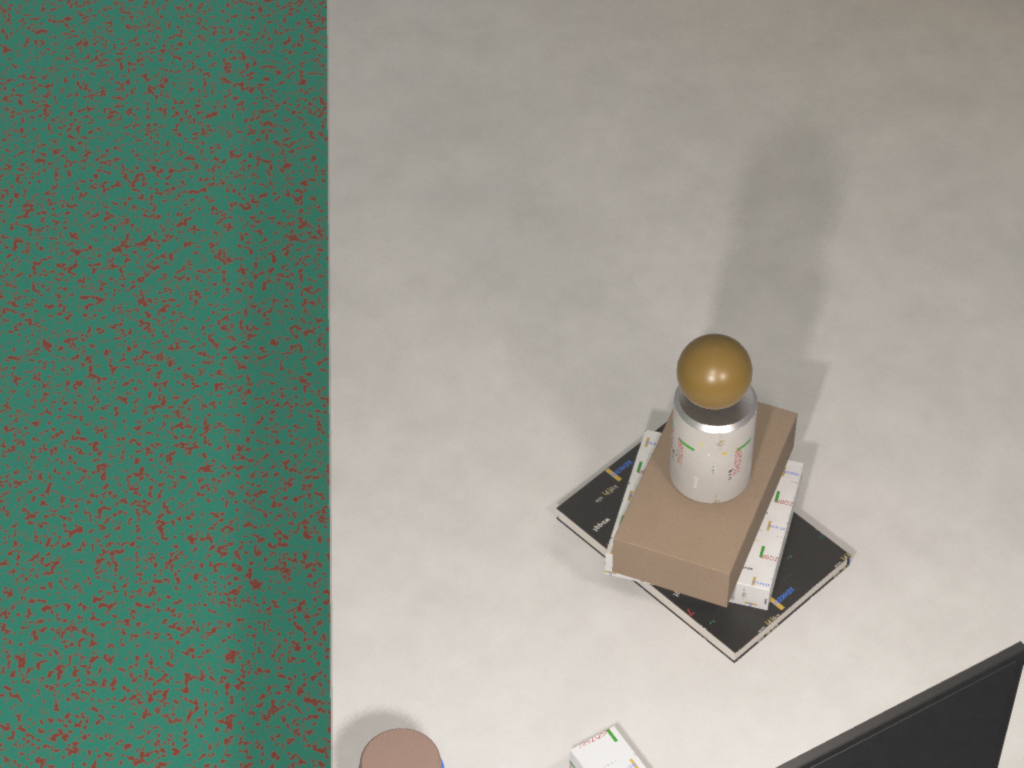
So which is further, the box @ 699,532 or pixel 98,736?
pixel 98,736

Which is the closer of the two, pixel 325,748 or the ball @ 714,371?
ball @ 714,371

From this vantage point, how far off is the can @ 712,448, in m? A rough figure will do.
2.3

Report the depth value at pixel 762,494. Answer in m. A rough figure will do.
2.4

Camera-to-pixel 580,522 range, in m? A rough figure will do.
2.5

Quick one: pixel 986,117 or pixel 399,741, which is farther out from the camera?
pixel 986,117

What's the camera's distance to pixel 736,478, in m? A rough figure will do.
2.4

